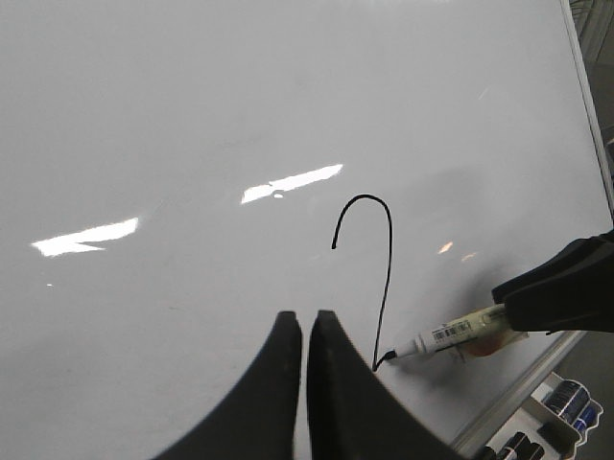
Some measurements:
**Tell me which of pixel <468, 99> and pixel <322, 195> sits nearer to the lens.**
pixel <322, 195>

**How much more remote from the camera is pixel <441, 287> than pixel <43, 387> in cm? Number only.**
15.7

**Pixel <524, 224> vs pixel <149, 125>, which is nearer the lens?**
pixel <149, 125>

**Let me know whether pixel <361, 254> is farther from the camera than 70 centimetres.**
no

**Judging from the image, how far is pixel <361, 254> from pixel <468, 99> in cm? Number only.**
18.0

